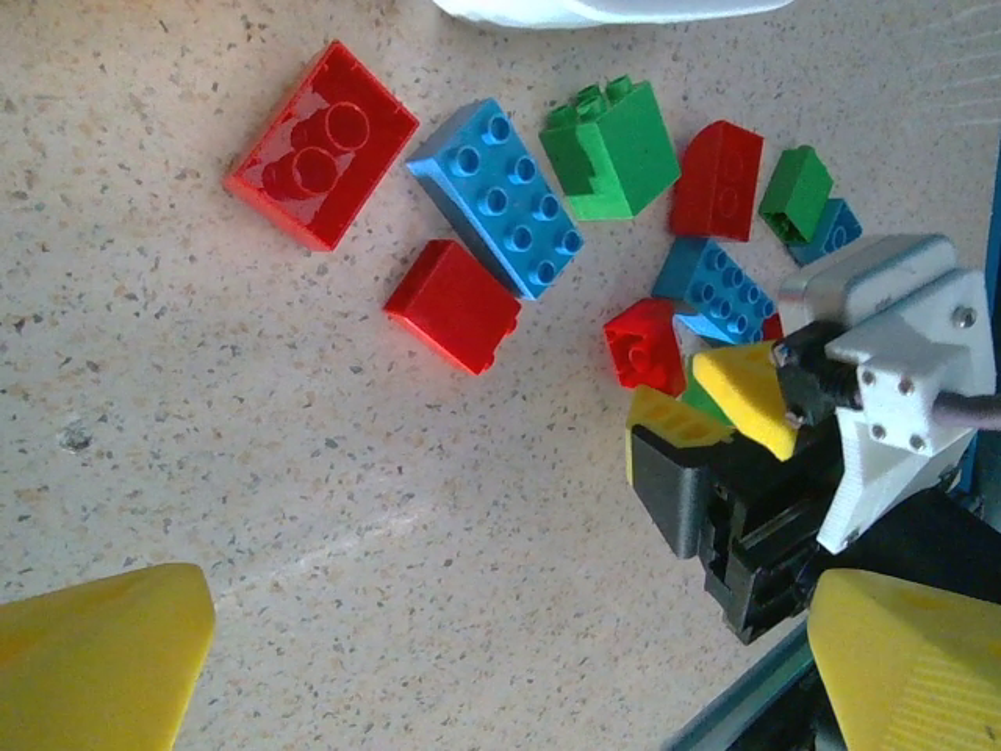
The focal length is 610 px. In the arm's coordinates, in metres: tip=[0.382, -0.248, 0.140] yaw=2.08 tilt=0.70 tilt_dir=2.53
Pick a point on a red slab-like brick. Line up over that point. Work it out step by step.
Red slab-like brick: at (338, 132)
Where the gripper would land: (271, 421)
Error right in the picture ≈ 0.017 m
Error up in the picture ≈ 0.086 m
Picture right, in the arm's axes = (cos(yaw), sin(yaw)) = (cos(2.08), sin(2.08)) = (-0.487, 0.873)
Picture up, in the arm's axes = (-sin(yaw), cos(yaw)) = (-0.873, -0.487)
Move = error right × picture right + error up × picture up = 0.017 × (-0.487, 0.873) + 0.086 × (-0.873, -0.487) = (-0.083, -0.027) m
New position = tip + move = (0.382, -0.248) + (-0.083, -0.027) = (0.299, -0.275) m
Length of the move = √((-0.083)² + (-0.027)²) = 0.087 m
Lined up to begin with (within 0.02 m)? 0.087 ≥ 0.02, so no
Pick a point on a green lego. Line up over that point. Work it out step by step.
Green lego: at (793, 202)
Where the gripper would land: (271, 421)
Error right in the picture ≈ 0.260 m
Error up in the picture ≈ 0.079 m
Picture right, in the arm's axes = (cos(yaw), sin(yaw)) = (cos(2.08), sin(2.08)) = (-0.487, 0.873)
Picture up, in the arm's axes = (-sin(yaw), cos(yaw)) = (-0.873, -0.487)
Move = error right × picture right + error up × picture up = 0.260 × (-0.487, 0.873) + 0.079 × (-0.873, -0.487) = (-0.196, 0.189) m
New position = tip + move = (0.382, -0.248) + (-0.196, 0.189) = (0.186, -0.059) m
Length of the move = √((-0.196)² + 0.189²) = 0.272 m
Lined up to begin with (within 0.02 m)? 0.272 ≥ 0.02, so no
